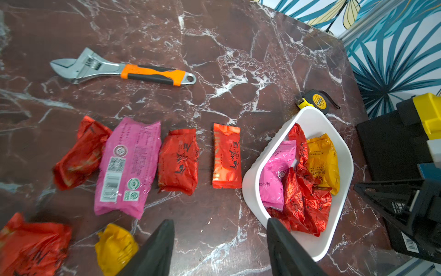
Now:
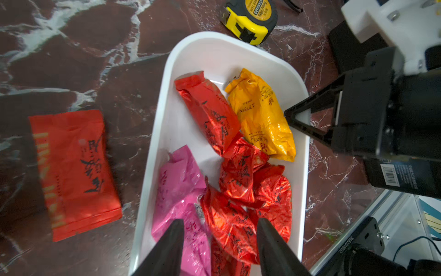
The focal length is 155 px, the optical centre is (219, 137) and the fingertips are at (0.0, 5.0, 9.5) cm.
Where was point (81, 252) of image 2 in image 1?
[215, 201]
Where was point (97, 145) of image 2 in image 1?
[237, 144]
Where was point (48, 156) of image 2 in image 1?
[219, 143]
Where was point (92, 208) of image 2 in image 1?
[232, 176]
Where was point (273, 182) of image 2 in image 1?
[322, 193]
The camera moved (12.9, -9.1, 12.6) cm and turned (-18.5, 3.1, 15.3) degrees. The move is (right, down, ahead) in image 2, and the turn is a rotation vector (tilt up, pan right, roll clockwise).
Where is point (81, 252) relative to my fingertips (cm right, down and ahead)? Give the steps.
In image 1: (215, 201)
Lens distortion: small
Without the rotation = (215, 201) rotated by (18.5, -3.1, -15.3) degrees = (217, 148)
Parallax in x = 217 − 81 = 136 px
Pixels from centre = 217 − 219 = -2 px
Depth = (focal length × move right − pixels from centre × move ahead) ÷ parallax = (155 × 12.9 − (-2) × 12.6) ÷ 136 = (1999.5 − (-25.2)) ÷ 136 = 2024.7 ÷ 136 = 14.9 cm
Right of the camera ≈ -13.4 cm
Down from the camera ≈ 10.4 cm
From the fingertips = (right, down, depth) − fingertips = (-13.4, 10.4, 14.9) − (0.0, 5.0, 9.5) = (-13.4, 5.4, 5.4) cm
If I closed now, would that point be between the fingertips? no
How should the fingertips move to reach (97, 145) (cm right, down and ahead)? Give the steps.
In image 1: (237, 144)
Lens distortion: small
Without the rotation = (237, 144) rotated by (18.5, -3.1, -15.3) degrees = (224, 89)
Parallax in x = 224 − 97 = 127 px
Pixels from centre = 224 − 219 = 5 px
Depth = (focal length × move right − pixels from centre × move ahead) ÷ parallax = (155 × 12.9 − 5 × 12.6) ÷ 127 = (1999.5 − 63) ÷ 127 = 1936.5 ÷ 127 = 15.2 cm
Right of the camera ≈ -12.1 cm
Down from the camera ≈ 0.8 cm
From the fingertips = (right, down, depth) − fingertips = (-12.1, 0.8, 15.2) − (0.0, 5.0, 9.5) = (-12.1, -4.2, 5.7) cm
If I closed now, would that point be between the fingertips? no
